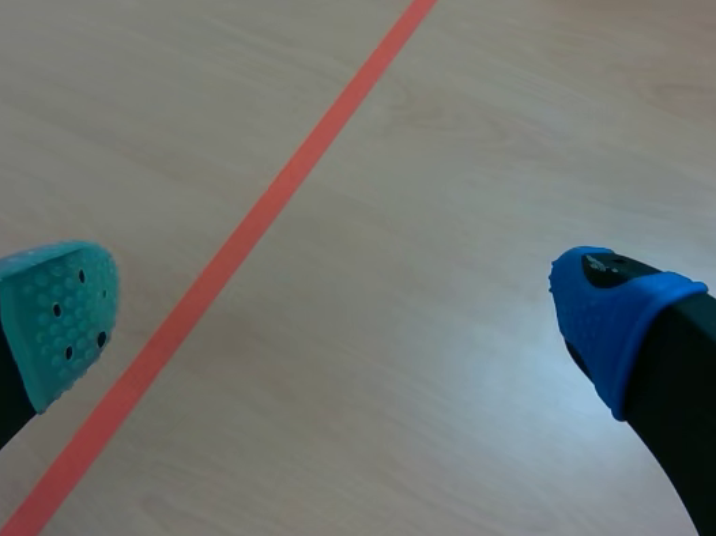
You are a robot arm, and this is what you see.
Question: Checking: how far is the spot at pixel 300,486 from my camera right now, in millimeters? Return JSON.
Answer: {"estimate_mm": 304}

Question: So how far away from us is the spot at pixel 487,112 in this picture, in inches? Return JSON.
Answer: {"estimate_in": 16.7}

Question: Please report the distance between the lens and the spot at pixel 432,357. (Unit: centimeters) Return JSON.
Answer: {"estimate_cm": 33.3}

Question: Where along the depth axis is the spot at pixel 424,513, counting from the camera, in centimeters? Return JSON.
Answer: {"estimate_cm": 29.2}

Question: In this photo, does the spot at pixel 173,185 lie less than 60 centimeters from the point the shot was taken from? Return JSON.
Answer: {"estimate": true}

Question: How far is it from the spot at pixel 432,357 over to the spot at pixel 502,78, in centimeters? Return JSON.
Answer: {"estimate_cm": 25.4}

